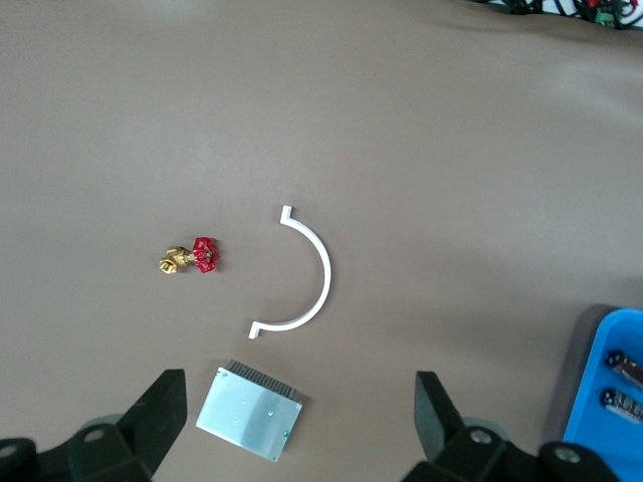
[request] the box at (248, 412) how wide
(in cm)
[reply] 13.1 centimetres
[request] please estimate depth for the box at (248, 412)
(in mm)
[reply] 552 millimetres
